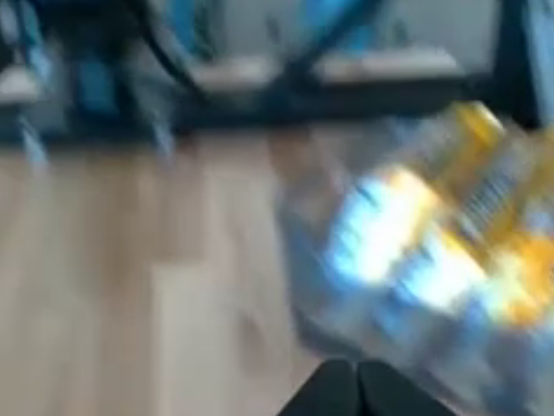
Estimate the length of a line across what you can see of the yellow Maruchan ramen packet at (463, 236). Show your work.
True span ≈ 2.8 cm
Endpoints: (439, 218), (489, 257)
Span in pixels = sqrt((489 - 439)^2 + (257 - 218)^2) = 63 px
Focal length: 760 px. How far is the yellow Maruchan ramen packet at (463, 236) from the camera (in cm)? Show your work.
Distance from the camera = focal length * true span / span in pixels = 760 * 2.8 / 63 = 33.8 cm
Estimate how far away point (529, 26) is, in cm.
63.1
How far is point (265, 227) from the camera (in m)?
0.528
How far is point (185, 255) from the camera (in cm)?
49.6
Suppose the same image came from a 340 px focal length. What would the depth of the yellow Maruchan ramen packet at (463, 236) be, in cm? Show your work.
Distance from the camera = focal length * true span / span in pixels = 340 * 2.8 / 63 = 15.1 cm
